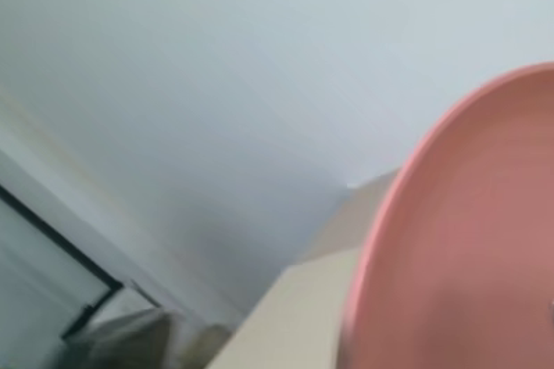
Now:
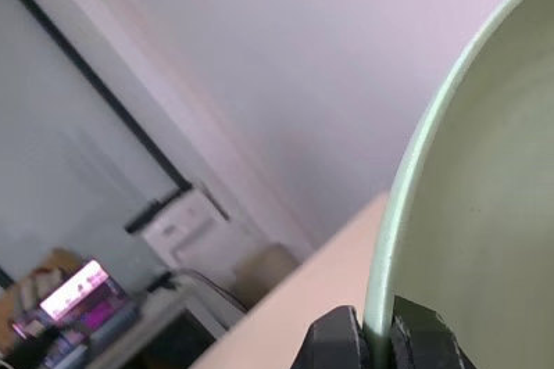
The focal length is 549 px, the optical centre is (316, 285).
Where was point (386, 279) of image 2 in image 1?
moved
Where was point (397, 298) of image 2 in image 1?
on the gripper
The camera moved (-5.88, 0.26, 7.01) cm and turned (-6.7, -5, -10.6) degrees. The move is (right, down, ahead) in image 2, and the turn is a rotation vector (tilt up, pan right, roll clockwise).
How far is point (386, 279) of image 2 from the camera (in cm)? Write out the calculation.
In image 1: it moved, so can't triangulate
Depth by eye ≈ 8.3 cm
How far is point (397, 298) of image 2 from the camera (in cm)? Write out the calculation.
In image 1: it moves with the camera, so can't triangulate
Depth by eye ≈ 8.7 cm
